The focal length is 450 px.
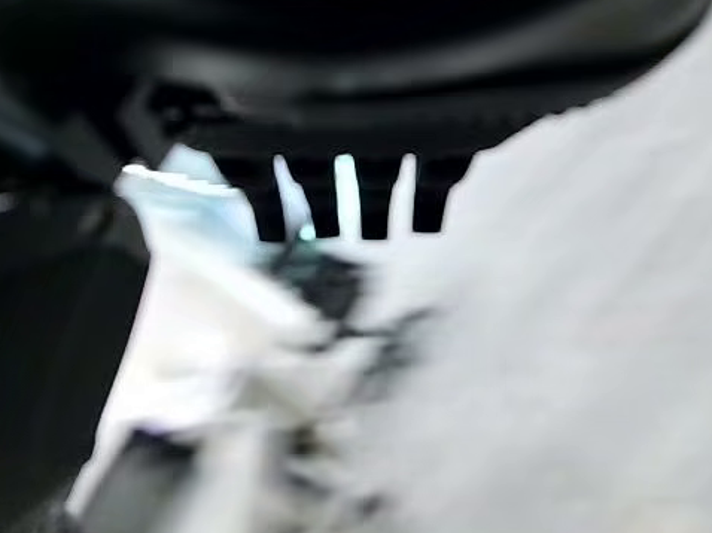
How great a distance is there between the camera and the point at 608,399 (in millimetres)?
886

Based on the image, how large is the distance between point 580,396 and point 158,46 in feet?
3.45

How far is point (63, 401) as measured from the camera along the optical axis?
74mm

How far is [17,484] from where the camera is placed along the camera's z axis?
0.251ft

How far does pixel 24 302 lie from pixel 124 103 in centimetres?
3.2

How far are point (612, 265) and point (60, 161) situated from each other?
1126 millimetres

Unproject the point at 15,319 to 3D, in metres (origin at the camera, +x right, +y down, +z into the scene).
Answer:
(-0.048, 0.007, 0.065)

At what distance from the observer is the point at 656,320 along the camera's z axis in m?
0.88

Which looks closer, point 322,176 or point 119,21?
point 119,21

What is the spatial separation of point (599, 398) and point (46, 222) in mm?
1026

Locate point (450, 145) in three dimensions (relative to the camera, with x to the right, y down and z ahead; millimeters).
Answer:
(16, -20, 74)

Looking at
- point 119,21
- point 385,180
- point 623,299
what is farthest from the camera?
point 623,299

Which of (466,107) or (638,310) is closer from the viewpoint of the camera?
(466,107)

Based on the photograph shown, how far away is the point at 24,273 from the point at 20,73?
2.7cm

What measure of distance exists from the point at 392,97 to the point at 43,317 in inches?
2.37

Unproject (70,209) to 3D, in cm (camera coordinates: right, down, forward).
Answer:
(-4.4, -0.9, 7.0)

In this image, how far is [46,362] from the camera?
0.07 meters

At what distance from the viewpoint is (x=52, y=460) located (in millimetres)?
77

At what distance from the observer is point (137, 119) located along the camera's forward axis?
6.7 centimetres

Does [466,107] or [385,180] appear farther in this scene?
[385,180]

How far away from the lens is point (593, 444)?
873mm

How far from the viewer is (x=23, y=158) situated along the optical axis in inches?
2.71

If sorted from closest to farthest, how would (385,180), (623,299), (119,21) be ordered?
(119,21), (385,180), (623,299)
